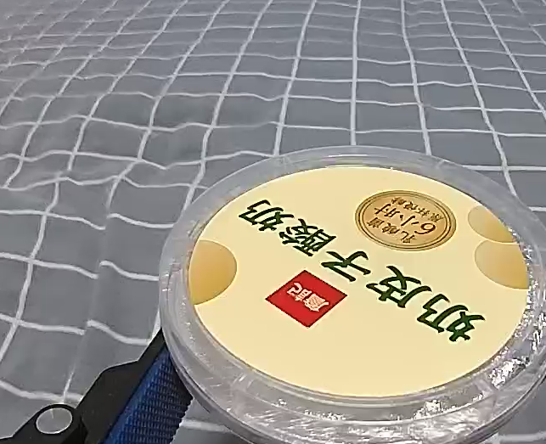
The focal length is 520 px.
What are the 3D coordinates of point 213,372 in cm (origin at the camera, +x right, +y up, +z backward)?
(-1.1, -2.7, -9.0)

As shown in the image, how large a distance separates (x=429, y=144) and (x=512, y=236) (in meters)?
0.238

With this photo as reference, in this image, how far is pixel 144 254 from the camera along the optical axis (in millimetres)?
269

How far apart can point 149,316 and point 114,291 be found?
2.4cm

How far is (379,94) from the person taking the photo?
38.6cm

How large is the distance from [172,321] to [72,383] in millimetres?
144

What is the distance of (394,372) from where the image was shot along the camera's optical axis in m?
0.086

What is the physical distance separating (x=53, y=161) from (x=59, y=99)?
0.086m

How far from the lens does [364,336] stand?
0.092 meters

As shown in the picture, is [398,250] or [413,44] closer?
[398,250]

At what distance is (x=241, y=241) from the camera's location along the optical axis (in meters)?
0.114

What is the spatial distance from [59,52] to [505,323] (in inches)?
19.92

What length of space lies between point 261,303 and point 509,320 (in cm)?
4.8

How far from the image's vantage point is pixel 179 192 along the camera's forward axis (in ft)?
0.995

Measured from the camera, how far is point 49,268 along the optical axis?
10.58 inches

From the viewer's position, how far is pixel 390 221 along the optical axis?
0.377ft

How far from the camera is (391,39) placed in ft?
1.530

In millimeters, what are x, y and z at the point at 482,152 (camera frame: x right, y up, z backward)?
(139, 46, -325)

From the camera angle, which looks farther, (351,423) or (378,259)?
(378,259)

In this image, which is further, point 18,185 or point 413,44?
point 413,44

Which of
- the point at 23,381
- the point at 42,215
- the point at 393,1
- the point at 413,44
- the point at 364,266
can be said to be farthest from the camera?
the point at 393,1

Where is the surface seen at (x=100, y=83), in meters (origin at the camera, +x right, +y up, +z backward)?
(-0.149, 0.113, -0.416)

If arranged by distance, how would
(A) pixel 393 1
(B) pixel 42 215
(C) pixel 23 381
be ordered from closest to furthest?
1. (C) pixel 23 381
2. (B) pixel 42 215
3. (A) pixel 393 1
